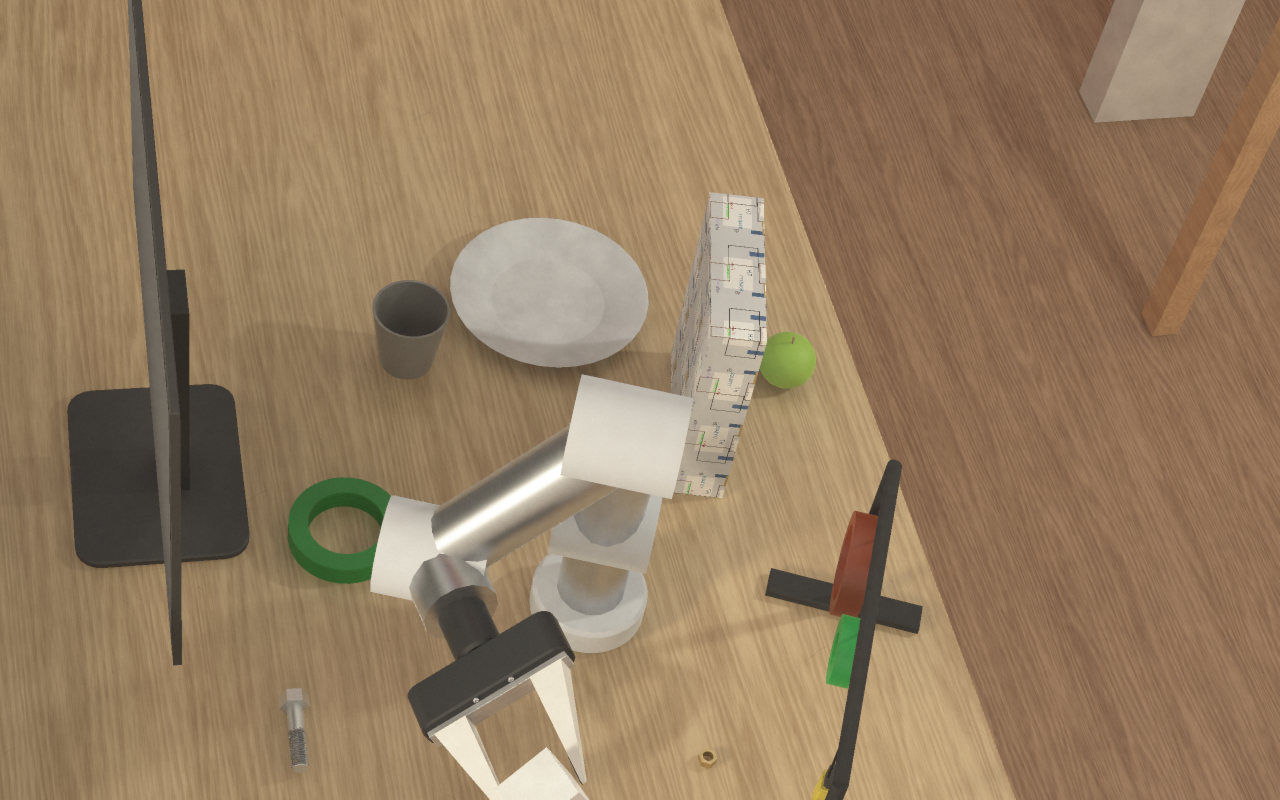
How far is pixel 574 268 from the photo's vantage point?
2.652 m

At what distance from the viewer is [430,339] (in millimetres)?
2464

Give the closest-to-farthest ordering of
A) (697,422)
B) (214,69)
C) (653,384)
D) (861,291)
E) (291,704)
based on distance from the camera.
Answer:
(291,704)
(697,422)
(653,384)
(214,69)
(861,291)

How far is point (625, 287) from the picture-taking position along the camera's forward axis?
263.2cm

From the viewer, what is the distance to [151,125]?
205.1cm

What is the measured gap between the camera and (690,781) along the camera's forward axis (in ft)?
7.413

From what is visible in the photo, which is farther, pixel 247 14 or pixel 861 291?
pixel 861 291

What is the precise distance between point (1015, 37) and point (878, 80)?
0.290 metres

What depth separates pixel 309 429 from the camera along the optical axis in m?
2.460

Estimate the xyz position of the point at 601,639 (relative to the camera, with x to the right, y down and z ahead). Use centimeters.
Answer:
(-3.8, 23.5, 231.4)

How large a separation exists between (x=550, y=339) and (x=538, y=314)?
3.7 cm

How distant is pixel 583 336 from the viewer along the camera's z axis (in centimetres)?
259.0

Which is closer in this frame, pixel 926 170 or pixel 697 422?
pixel 697 422

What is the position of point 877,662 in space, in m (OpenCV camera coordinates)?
(0.239, 0.264, 2.378)

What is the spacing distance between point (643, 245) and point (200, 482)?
0.604 m

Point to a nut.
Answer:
(710,755)

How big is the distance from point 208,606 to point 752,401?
638mm

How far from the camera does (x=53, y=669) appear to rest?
223.6 cm
